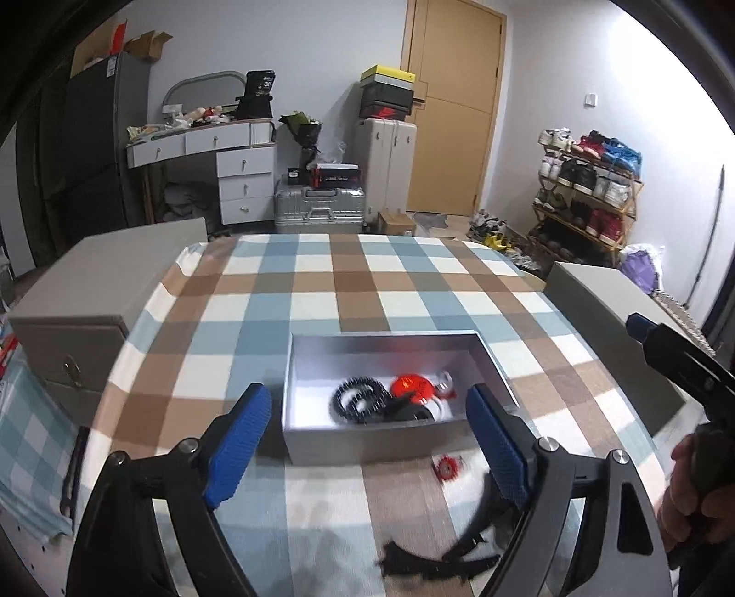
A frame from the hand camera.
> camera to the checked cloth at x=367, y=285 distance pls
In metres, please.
0.437 metres.
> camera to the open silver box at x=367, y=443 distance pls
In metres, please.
0.187 metres.
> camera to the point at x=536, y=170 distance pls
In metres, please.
1.643 metres.
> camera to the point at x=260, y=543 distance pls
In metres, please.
0.144 metres.
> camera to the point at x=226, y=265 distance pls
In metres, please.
0.450 metres.
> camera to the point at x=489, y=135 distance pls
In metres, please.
1.919 metres.
